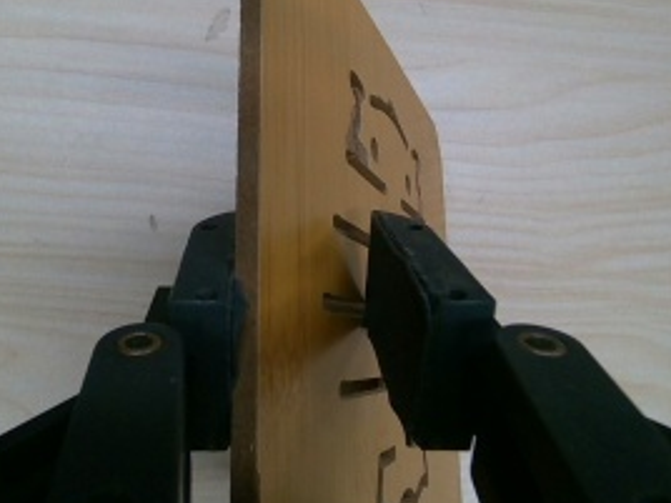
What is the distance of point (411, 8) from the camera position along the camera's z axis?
0.23 m

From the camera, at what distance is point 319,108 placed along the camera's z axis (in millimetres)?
99

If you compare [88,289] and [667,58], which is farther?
[667,58]

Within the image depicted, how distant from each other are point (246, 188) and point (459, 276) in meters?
0.04

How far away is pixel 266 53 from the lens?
0.08m

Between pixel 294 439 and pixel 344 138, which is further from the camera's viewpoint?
pixel 344 138

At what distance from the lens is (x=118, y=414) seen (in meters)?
0.06

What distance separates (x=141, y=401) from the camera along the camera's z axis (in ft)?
0.20

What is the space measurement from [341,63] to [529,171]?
0.425 feet

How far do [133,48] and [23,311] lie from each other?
0.10m

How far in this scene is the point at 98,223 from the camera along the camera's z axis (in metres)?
0.18

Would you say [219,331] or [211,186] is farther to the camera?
[211,186]

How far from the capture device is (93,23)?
189 mm

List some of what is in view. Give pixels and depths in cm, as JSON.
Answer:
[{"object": "flat orange wooden cut-out board", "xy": [319, 243], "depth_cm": 9.4}]

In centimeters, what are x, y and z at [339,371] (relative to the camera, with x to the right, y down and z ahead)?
(0.0, 2.1, 9.7)

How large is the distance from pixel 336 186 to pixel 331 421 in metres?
0.04

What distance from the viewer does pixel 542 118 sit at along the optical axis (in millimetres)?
232

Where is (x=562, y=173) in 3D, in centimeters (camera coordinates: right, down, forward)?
(8.9, -3.1, 22.9)
